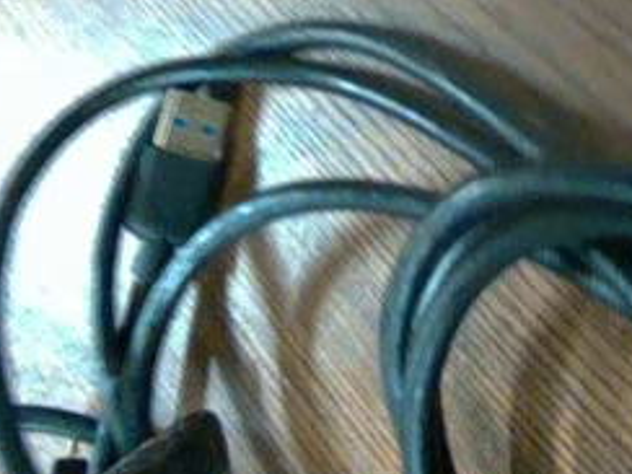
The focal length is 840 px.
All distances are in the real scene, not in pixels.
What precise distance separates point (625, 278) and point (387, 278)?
5.6 cm

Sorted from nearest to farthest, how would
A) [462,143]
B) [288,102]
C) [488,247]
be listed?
[488,247]
[462,143]
[288,102]

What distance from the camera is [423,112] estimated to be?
0.509 feet

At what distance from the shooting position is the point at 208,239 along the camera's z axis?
183 mm

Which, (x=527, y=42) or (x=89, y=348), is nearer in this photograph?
(x=527, y=42)

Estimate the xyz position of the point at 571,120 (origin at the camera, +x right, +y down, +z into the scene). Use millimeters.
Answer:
(44, -20, 141)

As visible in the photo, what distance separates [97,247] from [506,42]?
0.355 feet

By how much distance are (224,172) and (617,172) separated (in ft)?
0.314

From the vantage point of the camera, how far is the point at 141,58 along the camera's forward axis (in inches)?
8.10

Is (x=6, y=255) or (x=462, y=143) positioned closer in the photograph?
(x=462, y=143)

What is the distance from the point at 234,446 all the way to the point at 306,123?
7.1 centimetres

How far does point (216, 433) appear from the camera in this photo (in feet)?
0.318

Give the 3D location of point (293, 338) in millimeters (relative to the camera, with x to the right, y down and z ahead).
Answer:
(-4, 20, 179)

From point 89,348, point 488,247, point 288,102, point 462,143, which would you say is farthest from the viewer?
point 89,348

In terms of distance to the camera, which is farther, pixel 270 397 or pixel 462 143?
pixel 270 397

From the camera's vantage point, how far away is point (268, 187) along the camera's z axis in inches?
7.19

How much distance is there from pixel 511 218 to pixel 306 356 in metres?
0.066

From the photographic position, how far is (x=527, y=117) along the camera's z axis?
0.477 ft

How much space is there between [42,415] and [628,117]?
15.6 centimetres

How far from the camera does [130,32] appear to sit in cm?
20.8

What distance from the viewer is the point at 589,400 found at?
140 mm

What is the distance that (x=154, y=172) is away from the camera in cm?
18.7

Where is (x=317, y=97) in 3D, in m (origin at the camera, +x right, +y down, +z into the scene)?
(0.001, -0.029, 0.174)
